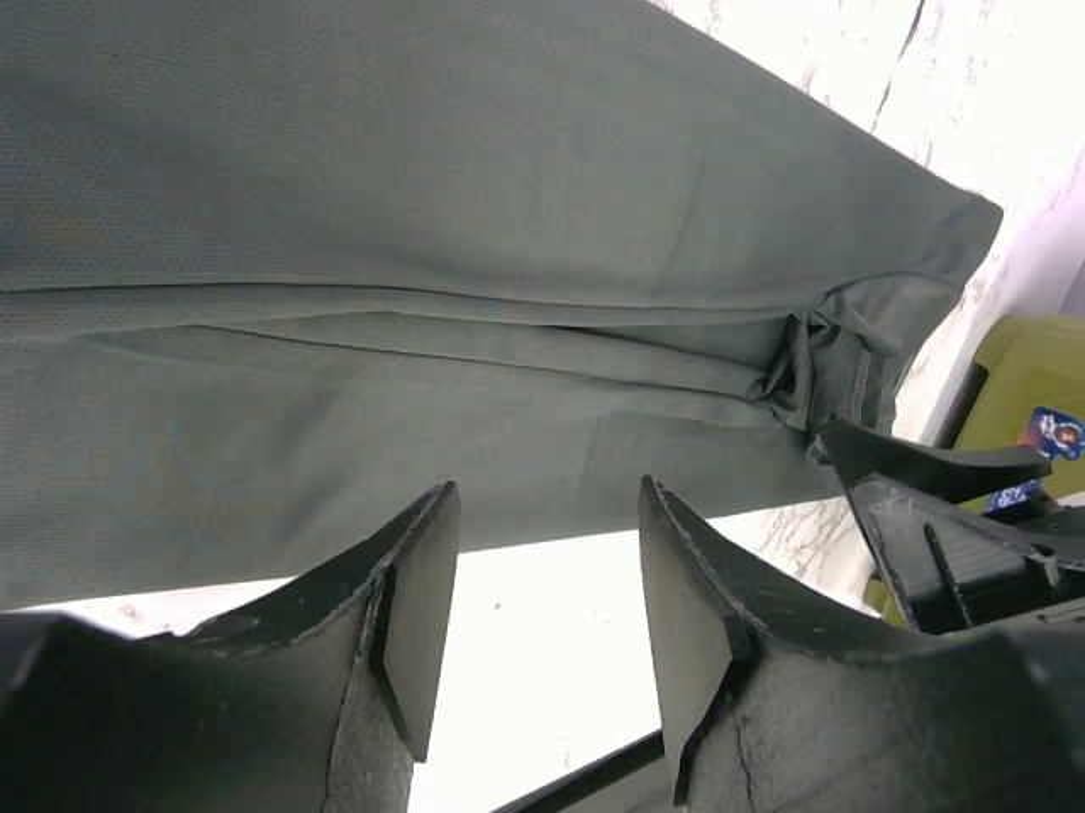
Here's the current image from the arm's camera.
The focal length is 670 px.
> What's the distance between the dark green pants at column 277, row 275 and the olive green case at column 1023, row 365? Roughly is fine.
That's roughly 61 cm.
